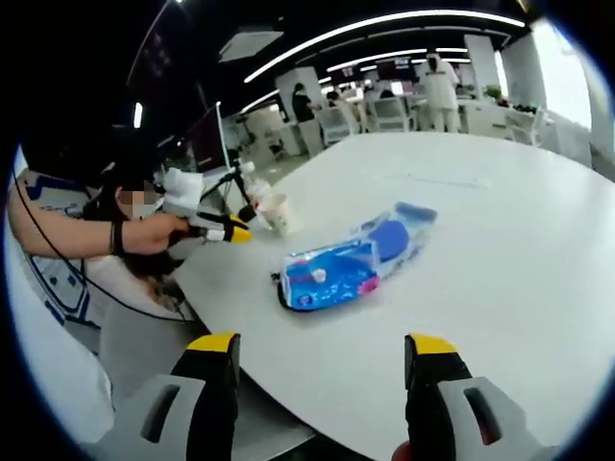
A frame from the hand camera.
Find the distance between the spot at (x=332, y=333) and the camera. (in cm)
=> About 24.9 centimetres.
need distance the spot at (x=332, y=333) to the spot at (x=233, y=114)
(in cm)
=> About 520.9 centimetres.
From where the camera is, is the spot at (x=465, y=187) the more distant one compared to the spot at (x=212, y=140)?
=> No.
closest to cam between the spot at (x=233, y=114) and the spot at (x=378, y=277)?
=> The spot at (x=378, y=277).
